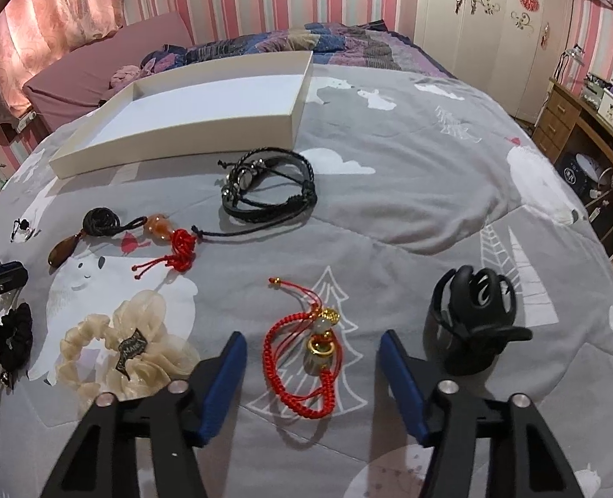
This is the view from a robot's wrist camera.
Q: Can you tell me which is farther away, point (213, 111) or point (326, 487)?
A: point (213, 111)
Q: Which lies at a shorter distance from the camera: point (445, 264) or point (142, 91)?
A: point (445, 264)
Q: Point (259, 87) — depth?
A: 0.308 meters
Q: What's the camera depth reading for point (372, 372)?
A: 0.113 meters
